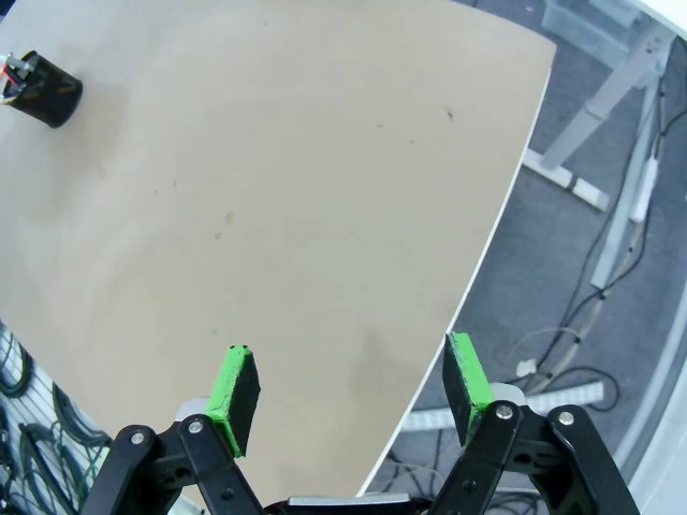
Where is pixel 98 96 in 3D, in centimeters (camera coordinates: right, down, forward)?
(-33.0, -22.7, 41.5)

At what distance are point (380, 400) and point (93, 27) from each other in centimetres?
66.5

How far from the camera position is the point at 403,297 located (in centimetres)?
32.4

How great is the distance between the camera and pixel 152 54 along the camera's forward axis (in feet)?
1.32

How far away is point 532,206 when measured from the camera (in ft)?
3.94

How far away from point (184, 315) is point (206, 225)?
0.09 metres

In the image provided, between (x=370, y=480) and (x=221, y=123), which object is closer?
(x=370, y=480)

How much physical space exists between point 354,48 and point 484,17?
0.14 metres

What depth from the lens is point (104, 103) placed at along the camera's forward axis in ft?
1.34

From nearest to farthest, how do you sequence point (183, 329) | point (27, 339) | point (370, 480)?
1. point (370, 480)
2. point (183, 329)
3. point (27, 339)

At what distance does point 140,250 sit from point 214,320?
0.12 m

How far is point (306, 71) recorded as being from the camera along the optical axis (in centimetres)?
36.1

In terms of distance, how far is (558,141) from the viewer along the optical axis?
3.283ft

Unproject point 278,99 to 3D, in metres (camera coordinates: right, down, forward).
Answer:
(-0.066, -0.166, 0.363)

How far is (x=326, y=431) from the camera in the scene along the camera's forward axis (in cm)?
32.3

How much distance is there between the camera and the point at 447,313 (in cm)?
31.6

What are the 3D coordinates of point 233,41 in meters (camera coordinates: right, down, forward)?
(-0.127, -0.256, 0.382)

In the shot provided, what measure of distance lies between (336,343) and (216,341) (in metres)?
0.12

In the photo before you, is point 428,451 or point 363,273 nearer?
point 363,273

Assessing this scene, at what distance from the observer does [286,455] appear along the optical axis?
0.33 meters

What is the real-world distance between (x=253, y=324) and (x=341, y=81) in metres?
0.25

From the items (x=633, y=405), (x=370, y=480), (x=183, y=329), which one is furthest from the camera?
(x=633, y=405)
